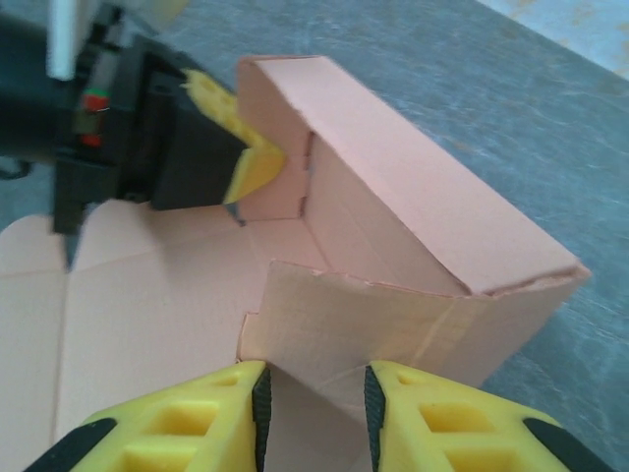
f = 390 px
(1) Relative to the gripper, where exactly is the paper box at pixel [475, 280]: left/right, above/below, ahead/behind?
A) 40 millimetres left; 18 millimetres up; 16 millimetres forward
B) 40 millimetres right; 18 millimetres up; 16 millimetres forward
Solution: B)
